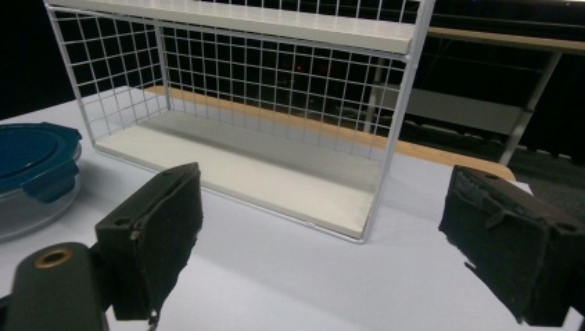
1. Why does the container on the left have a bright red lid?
The lid on that container is actually blue, not red.
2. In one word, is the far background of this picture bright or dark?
Dark
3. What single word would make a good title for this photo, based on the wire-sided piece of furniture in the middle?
Shelf
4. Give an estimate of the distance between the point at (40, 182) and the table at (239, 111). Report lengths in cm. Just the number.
35.2
